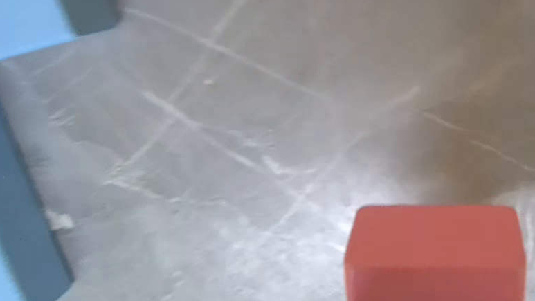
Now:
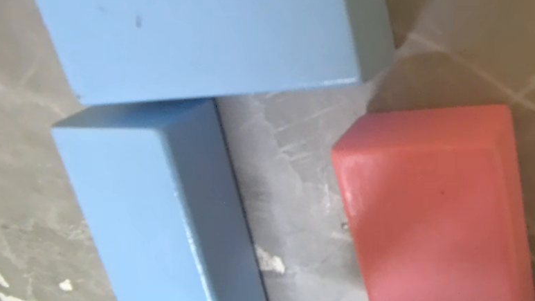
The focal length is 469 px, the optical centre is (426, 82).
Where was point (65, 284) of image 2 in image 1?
out of view
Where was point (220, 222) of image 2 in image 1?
[3, 185]
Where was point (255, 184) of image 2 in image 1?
[37, 153]
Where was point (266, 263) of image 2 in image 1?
[56, 223]
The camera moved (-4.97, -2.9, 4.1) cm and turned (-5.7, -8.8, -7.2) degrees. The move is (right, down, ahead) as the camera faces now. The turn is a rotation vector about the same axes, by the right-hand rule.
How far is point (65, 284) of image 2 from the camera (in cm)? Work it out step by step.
Same point in image 1: out of view, so can't triangulate
Depth: about 13.6 cm
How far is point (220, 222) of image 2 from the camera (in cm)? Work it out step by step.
Same point in image 1: (3, 185)
Lens distortion: small, but non-square pixels can throw off triangulation
Depth: about 10.1 cm
